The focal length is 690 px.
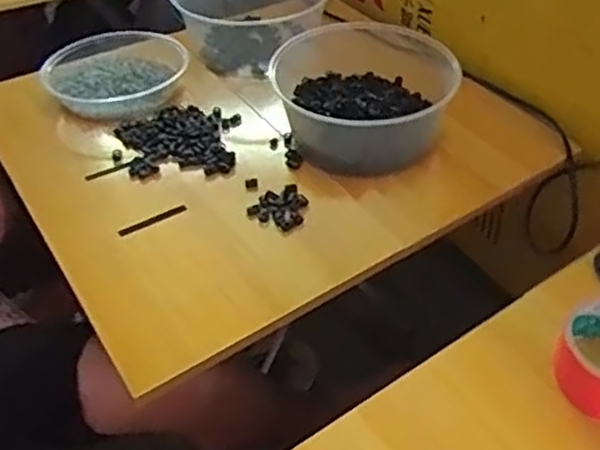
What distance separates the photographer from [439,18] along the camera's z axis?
1.06m

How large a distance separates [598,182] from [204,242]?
0.52m

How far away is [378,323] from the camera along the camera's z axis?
3.894ft

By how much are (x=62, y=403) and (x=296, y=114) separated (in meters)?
0.42

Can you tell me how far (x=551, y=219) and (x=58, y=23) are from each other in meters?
1.12

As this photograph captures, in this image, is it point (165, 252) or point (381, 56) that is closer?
point (165, 252)

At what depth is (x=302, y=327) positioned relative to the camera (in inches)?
46.59

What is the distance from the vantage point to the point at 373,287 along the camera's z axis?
1177 mm

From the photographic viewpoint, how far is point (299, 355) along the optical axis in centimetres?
118.7

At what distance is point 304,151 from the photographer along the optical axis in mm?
884

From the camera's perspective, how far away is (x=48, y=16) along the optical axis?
1447 mm

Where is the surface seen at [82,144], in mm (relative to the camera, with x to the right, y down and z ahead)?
(-273, -107, 934)

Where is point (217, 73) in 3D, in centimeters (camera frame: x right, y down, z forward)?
(-12.5, -23.6, 107.9)

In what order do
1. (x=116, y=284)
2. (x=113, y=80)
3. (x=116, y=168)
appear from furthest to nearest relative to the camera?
(x=113, y=80), (x=116, y=168), (x=116, y=284)

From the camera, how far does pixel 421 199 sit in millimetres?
907

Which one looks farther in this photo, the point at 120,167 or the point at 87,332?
the point at 120,167

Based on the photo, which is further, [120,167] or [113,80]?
[113,80]

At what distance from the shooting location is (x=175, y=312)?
815mm

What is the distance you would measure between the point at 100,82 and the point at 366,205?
0.42m

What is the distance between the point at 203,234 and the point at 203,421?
338mm

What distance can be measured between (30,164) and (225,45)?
0.33 metres

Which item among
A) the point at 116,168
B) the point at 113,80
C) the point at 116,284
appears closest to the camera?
the point at 116,284

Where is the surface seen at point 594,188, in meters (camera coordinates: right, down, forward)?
(0.398, -0.049, 0.894)
